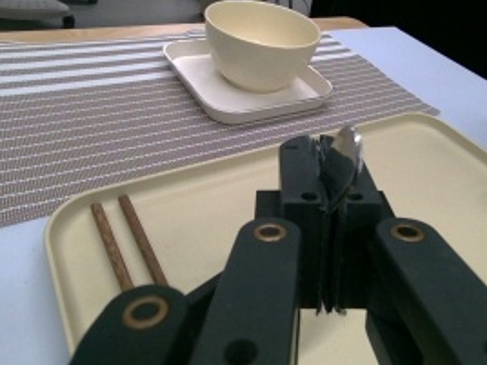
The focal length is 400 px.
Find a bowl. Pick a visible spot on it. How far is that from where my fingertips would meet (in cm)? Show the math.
Where the fingertips would meet: pixel (309, 172), depth ≈ 11.4 cm
Bowl: pixel (240, 42), depth ≈ 35.6 cm
Forward = object depth - fingertip depth = 35.6 - 11.4 = 24.2 cm
Right of the fingertips ≈ -4.1 cm
Down from the fingertips ≈ -10.1 cm
Distance = √(forward² + right² + down²) = √(24.2² + (-4.1)² + (-10.1)²) = 26.5 cm
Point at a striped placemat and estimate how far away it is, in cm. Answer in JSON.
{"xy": [91, 120], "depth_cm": 33.2}
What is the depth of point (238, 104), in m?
0.39
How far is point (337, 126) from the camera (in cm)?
40.0
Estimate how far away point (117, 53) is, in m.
0.43
